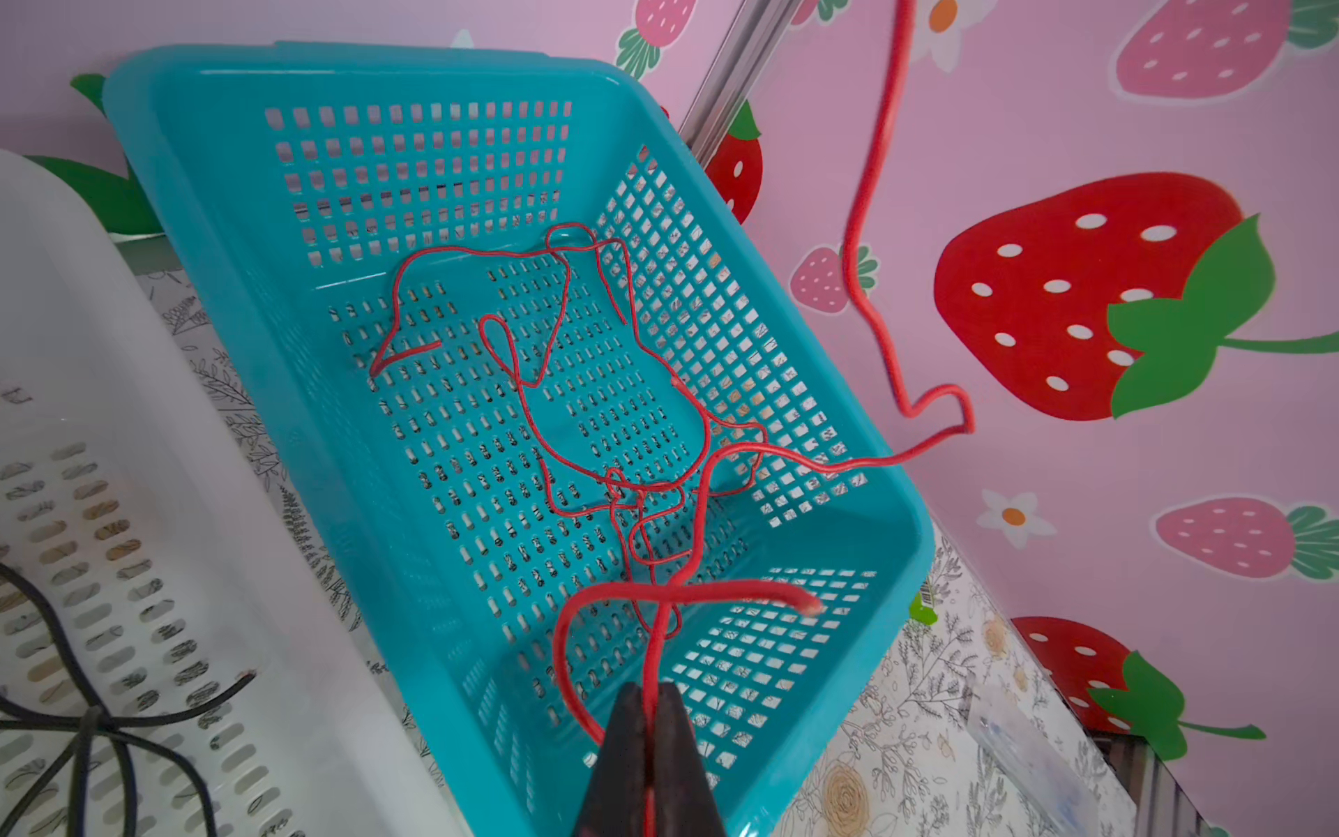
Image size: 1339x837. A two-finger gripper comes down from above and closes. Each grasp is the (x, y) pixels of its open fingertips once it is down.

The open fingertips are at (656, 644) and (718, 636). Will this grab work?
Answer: No

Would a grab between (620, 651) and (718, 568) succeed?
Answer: Yes

